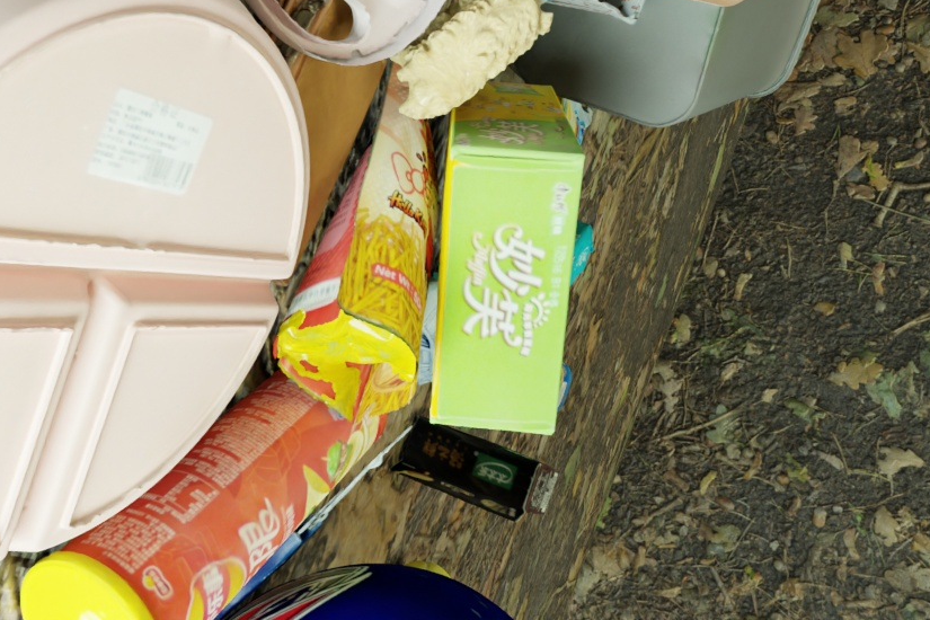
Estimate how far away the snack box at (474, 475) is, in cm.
87.5
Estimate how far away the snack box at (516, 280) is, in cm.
62.2
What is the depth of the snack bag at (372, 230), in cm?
56.8
